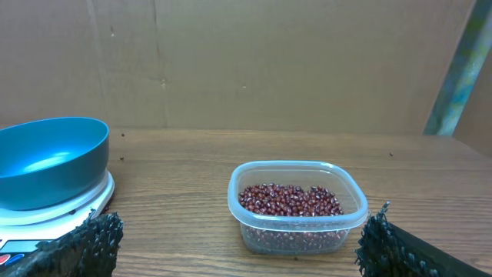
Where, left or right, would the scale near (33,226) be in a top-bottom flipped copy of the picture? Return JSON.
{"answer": "left"}
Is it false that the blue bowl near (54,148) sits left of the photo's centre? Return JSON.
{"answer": "no"}
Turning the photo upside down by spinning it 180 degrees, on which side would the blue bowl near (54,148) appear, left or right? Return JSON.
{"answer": "right"}
